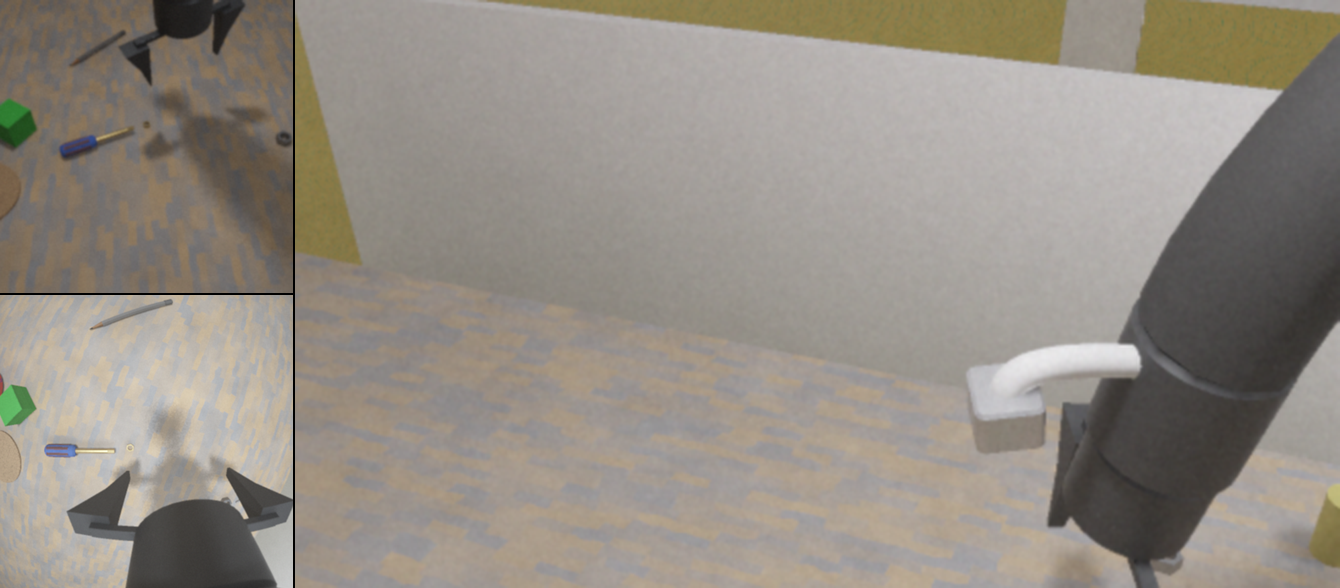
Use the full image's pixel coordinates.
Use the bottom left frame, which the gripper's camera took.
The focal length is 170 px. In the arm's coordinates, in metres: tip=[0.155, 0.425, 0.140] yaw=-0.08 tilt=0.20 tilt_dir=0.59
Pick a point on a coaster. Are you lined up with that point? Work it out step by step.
Coaster: pixel (3, 456)
Where the gripper would land: (163, 451)
Error right in the picture ≈ -0.279 m
Error up in the picture ≈ -0.004 m
Picture right, in the arm's axes = (cos(yaw), sin(yaw)) = (cos(-0.08), sin(-0.08)) = (0.997, -0.080)
Picture up, in the arm's axes = (-sin(yaw), cos(yaw)) = (0.080, 0.997)
Move = error right · picture right + error up · picture up = -0.279 · (0.997, -0.080) + (-0.004) · (0.080, 0.997) = (-0.278, 0.018) m
Goal = tip + move = (0.155, 0.425) + (-0.278, 0.018) = (-0.123, 0.443) m
Length of the move = √((-0.278)² + 0.018²) = 0.279 m
Lined up (within 0.02 m)? 0.279 ≥ 0.02, so no
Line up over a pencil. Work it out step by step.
Pencil: pixel (133, 312)
Where the gripper would land: (163, 451)
Error right in the picture ≈ -0.043 m
Error up in the picture ≈ 0.208 m
Picture right, in the arm's axes = (cos(yaw), sin(yaw)) = (cos(-0.08), sin(-0.08)) = (0.997, -0.080)
Picture up, in the arm's axes = (-sin(yaw), cos(yaw)) = (0.080, 0.997)
Move = error right · picture right + error up · picture up = -0.043 · (0.997, -0.080) + 0.208 · (0.080, 0.997) = (-0.026, 0.211) m
Goal = tip + move = (0.155, 0.425) + (-0.026, 0.211) = (0.129, 0.636) m
Length of the move = √((-0.026)² + 0.211²) = 0.213 m
Already lined up (within 0.02 m)? 0.213 ≥ 0.02, so no
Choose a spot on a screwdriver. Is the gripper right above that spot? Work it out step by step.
Screwdriver: pixel (72, 450)
Where the gripper would land: (163, 451)
Error right in the picture ≈ -0.130 m
Error up in the picture ≈ 0.009 m
Picture right, in the arm's axes = (cos(yaw), sin(yaw)) = (cos(-0.08), sin(-0.08)) = (0.997, -0.080)
Picture up, in the arm's axes = (-sin(yaw), cos(yaw)) = (0.080, 0.997)
Move = error right · picture right + error up · picture up = -0.130 · (0.997, -0.080) + 0.009 · (0.080, 0.997) = (-0.129, 0.019) m
Goal = tip + move = (0.155, 0.425) + (-0.129, 0.019) = (0.026, 0.444) m
Length of the move = √((-0.129)² + 0.019²) = 0.130 m
Lined up (within 0.02 m)? 0.130 ≥ 0.02, so no
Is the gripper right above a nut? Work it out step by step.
Nut: pixel (130, 450)
Where the gripper would land: (163, 451)
Error right in the picture ≈ -0.049 m
Error up in the picture ≈ 0.005 m
Picture right, in the arm's axes = (cos(yaw), sin(yaw)) = (cos(-0.08), sin(-0.08)) = (0.997, -0.080)
Picture up, in the arm's axes = (-sin(yaw), cos(yaw)) = (0.080, 0.997)
Move = error right · picture right + error up · picture up = -0.049 · (0.997, -0.080) + 0.005 · (0.080, 0.997) = (-0.048, 0.009) m
Goal = tip + move = (0.155, 0.425) + (-0.048, 0.009) = (0.107, 0.434) m
Length of the move = √((-0.048)² + 0.009²) = 0.049 m
Lined up (within 0.02 m)? 0.049 ≥ 0.02, so no
